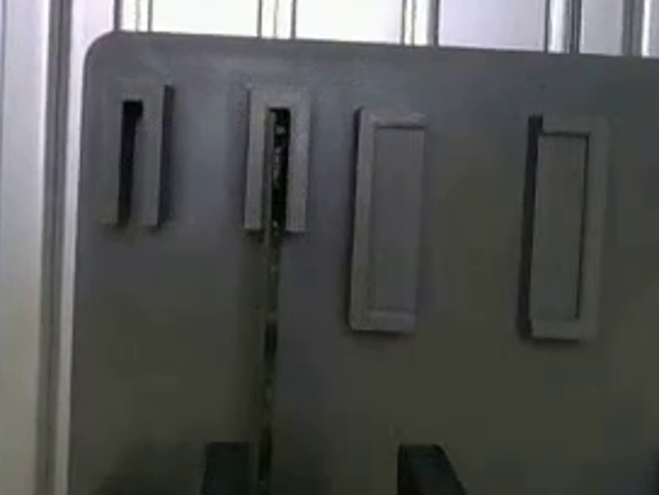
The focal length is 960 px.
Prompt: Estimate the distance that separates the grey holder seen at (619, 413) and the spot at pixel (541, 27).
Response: 4.2 inches

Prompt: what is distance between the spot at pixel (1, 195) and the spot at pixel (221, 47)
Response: 2.9 inches

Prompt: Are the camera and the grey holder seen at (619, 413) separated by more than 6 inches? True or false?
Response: true

